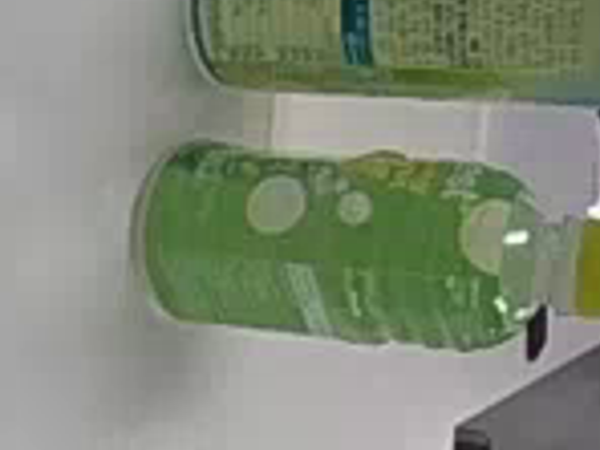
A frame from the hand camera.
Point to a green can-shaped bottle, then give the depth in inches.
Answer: (x=415, y=22), 9.9 in
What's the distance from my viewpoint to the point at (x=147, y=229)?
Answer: 10.9 in
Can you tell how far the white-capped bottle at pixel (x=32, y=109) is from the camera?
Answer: can't see any white-capped bottle
